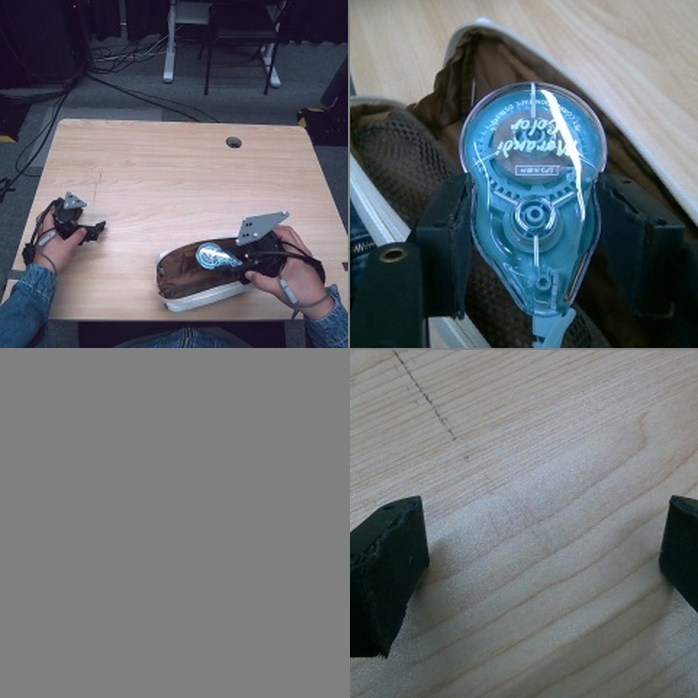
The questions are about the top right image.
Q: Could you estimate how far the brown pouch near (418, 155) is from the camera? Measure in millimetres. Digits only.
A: 174
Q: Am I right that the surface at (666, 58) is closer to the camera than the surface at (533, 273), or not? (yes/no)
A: no
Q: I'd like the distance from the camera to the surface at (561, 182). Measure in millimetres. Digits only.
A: 88
